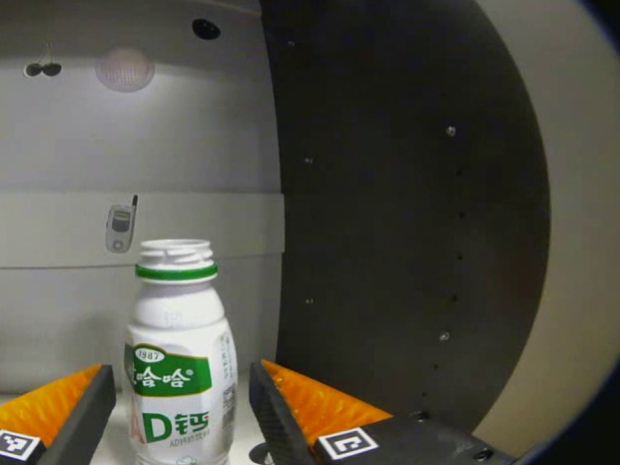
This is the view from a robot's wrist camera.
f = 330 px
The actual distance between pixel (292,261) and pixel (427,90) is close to 246mm.
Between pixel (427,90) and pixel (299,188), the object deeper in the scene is pixel (299,188).
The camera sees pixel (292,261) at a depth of 363mm.
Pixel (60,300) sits 212mm from the camera.
